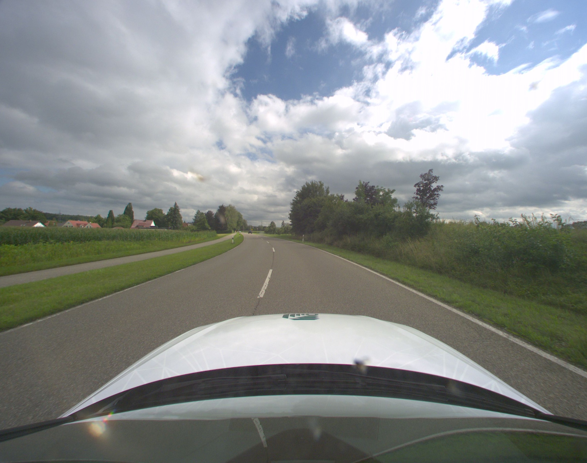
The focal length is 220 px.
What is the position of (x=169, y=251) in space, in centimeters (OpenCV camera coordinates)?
(-1132, 184, 1947)

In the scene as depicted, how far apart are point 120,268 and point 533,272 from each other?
586 inches

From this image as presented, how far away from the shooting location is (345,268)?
28.9 feet

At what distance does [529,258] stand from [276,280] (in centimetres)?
710

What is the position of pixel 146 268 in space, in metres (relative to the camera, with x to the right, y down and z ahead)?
(-6.79, 1.71, 9.85)

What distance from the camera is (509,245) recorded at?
6.39 metres

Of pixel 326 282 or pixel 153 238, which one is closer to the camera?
pixel 326 282

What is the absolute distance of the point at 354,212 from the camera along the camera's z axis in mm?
19668

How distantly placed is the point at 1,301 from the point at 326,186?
146 feet

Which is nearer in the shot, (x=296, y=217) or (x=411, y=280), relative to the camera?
(x=411, y=280)

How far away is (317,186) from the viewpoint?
1742 inches

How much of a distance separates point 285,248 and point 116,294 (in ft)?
46.9

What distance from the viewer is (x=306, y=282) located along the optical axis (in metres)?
6.55

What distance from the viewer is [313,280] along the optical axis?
22.6 feet

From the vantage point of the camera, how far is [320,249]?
17.8 metres

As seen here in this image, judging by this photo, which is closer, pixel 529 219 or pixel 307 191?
pixel 529 219

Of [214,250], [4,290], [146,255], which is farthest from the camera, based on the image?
[214,250]

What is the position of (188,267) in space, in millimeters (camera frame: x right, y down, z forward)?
(-4951, 1693, 9991)

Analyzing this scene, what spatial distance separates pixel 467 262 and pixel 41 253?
763 inches

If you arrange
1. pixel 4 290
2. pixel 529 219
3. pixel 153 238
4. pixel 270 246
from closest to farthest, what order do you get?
pixel 4 290, pixel 529 219, pixel 270 246, pixel 153 238

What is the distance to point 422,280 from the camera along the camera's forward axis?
21.0 ft

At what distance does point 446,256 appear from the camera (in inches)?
330

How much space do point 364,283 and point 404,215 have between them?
819cm
